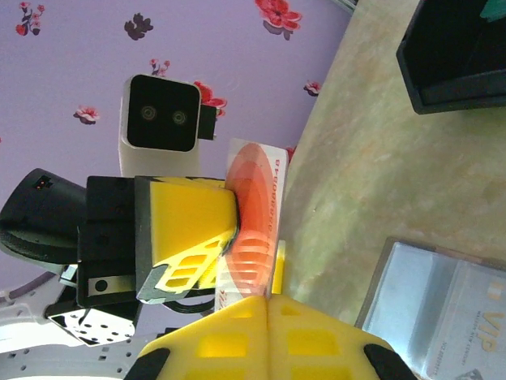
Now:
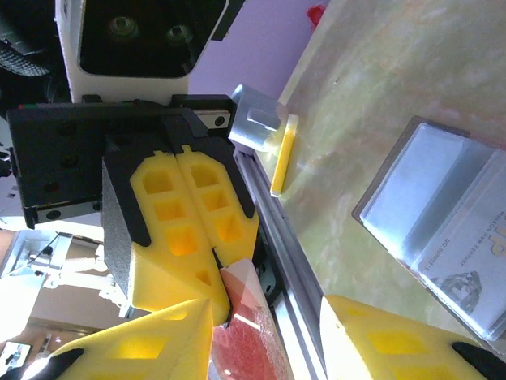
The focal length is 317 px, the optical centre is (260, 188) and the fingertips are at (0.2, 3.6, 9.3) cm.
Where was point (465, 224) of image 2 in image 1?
[454, 326]
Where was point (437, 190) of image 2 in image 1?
[423, 298]
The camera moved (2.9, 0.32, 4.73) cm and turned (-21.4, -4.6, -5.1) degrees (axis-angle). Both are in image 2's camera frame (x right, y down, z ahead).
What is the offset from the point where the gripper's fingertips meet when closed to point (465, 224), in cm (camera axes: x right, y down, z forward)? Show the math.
Match in image 1: (454, 326)
Lens distortion: small
Corrected for the turn = (454, 326) rotated by (21.4, 4.6, 5.1) degrees = (463, 220)
Shift in y = 220 - 224 = -4 px, too small to triangulate
Depth by eye ≈ 19.4 cm
Right of the camera ≈ 12.7 cm
Down from the camera ≈ 2.2 cm
Offset = (right, down, depth) - fingertips = (12.7, 2.2, 19.4) - (0.2, 3.6, 9.3) = (12.5, -1.4, 10.1) cm
Between the fingers? no
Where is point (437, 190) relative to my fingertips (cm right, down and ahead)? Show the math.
Match in image 1: (423, 298)
Lens distortion: small
Corrected for the turn = (423, 298) rotated by (21.4, 4.6, 5.1) degrees = (440, 192)
Shift in x = 440 - 437 = 3 px, too small to triangulate
Depth by eye ≈ 21.9 cm
Right of the camera = (x - centre x) · depth / focal length = (437 - 260) · 21.9 / 317 = 12.2 cm
Down from the camera = (y - centre y) · depth / focal length = (190 - 188) · 21.9 / 317 = 0.1 cm
Offset = (right, down, depth) - fingertips = (12.2, 0.1, 21.9) - (0.2, 3.6, 9.3) = (12.0, -3.5, 12.6) cm
Between the fingers? no
